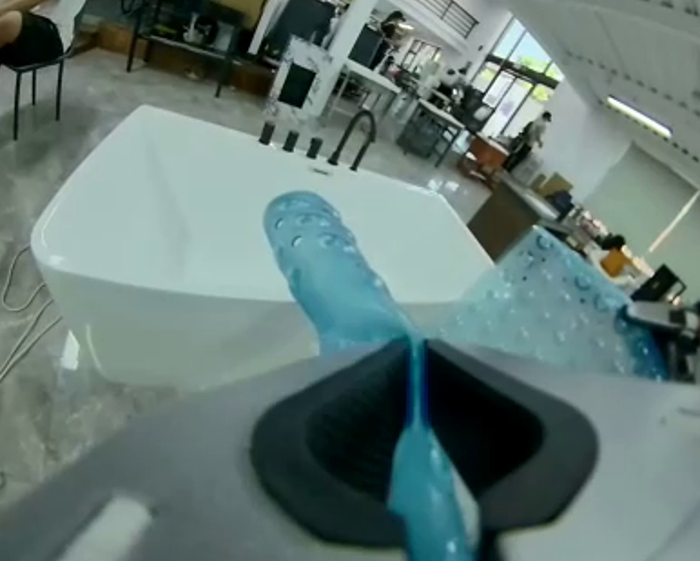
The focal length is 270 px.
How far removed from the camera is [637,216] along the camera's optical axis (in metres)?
3.419

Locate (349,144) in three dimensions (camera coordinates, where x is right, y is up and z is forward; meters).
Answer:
(-0.046, 1.478, 2.771)

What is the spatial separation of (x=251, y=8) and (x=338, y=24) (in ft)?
3.350

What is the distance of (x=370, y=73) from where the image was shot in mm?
2512

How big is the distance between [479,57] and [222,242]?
8.047 metres

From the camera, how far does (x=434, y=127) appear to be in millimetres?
3464

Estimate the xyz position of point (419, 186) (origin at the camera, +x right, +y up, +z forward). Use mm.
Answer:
(787, 1062, 2920)

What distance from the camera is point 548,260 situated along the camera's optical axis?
34.0 cm

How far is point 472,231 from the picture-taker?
2075 mm

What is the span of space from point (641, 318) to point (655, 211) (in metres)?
6.000

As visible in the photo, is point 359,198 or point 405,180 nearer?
point 359,198

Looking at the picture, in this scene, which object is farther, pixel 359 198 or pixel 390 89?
pixel 390 89

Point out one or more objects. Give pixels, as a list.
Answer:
- mat (419, 474)

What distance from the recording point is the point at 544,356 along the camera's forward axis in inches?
12.37

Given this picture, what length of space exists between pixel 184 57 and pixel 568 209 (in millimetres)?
3867

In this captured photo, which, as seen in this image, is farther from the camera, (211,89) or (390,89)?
(390,89)

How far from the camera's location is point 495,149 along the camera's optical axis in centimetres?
366.9

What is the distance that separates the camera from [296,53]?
1.993m
